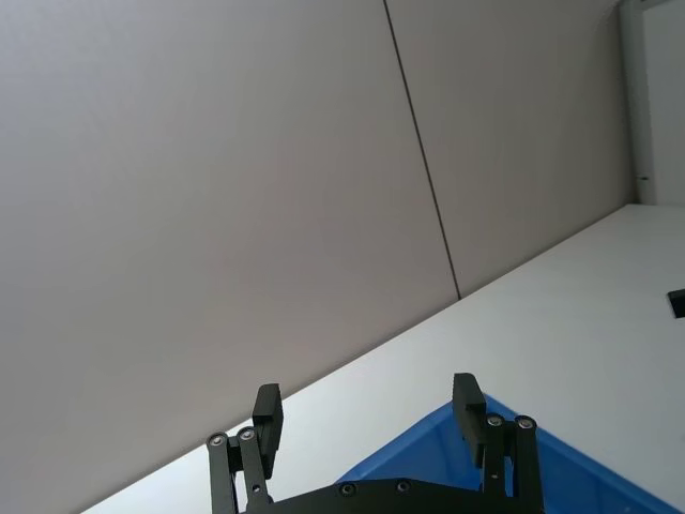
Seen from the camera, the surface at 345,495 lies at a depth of 12 centimetres.
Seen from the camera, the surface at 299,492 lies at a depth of 40 centimetres.
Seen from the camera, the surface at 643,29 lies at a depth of 65 centimetres.
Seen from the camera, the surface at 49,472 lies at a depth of 44 centimetres.
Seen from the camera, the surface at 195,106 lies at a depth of 46 centimetres.
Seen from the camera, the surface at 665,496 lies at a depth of 30 centimetres.
